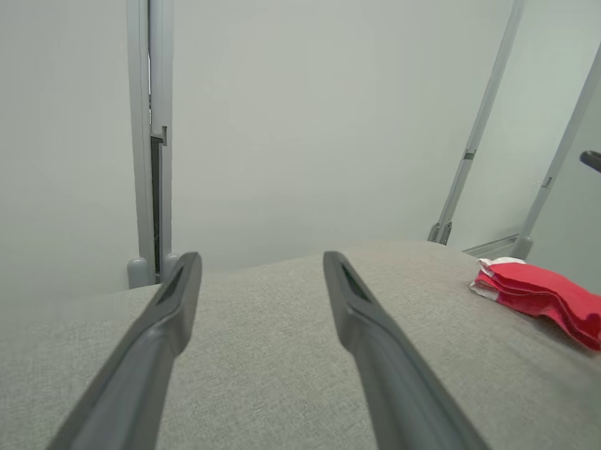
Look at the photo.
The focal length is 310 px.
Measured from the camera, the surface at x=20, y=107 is 40.2 cm away.
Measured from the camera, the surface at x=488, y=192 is 123.7 cm away.
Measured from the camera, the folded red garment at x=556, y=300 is 35.0 cm away.
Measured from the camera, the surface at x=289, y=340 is 27.3 cm away.
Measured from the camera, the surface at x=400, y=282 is 42.5 cm away.
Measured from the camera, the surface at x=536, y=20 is 98.2 cm away.
